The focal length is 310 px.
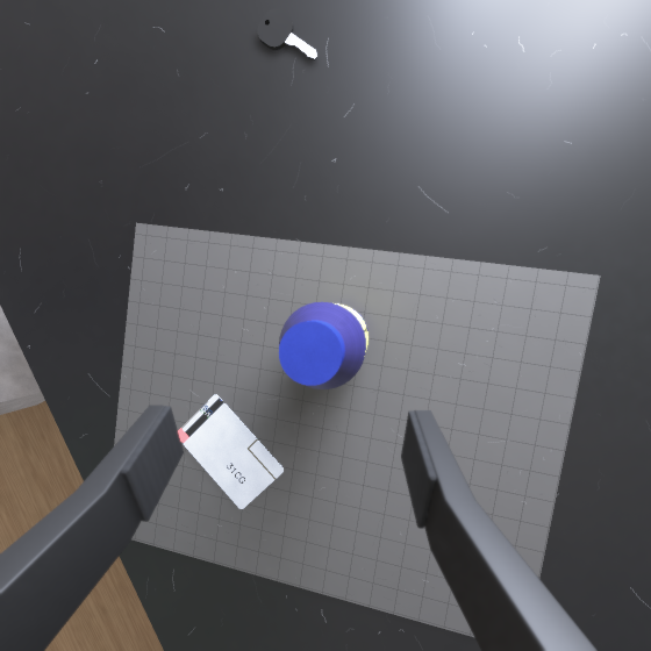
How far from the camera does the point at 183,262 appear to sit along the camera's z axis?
26.3 cm

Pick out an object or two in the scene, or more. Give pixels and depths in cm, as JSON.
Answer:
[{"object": "card", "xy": [229, 451], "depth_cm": 26.3}, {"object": "key", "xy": [281, 33], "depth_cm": 23.9}, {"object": "bottle", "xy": [322, 345], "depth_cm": 14.4}]

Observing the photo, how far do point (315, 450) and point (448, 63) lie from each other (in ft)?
1.002

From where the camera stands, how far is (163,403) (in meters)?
0.272

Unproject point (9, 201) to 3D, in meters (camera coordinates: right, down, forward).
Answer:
(-0.291, -0.114, 0.289)

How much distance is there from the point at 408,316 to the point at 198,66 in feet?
0.863

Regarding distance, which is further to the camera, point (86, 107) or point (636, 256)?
point (86, 107)

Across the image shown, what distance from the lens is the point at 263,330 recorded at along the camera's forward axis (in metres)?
0.255

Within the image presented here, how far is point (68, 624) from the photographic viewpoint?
4.234ft

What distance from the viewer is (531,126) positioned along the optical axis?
0.218 metres

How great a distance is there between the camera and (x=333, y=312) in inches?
6.55

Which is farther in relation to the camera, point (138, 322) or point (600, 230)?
point (138, 322)

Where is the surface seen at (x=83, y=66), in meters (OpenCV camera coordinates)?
(-0.209, -0.223, 0.271)

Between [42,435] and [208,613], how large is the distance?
4.766 feet

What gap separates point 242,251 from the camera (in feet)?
0.835

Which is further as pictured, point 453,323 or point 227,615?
point 227,615

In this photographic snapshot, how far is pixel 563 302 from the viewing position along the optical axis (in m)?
0.219

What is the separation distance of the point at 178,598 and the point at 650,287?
44.6 cm
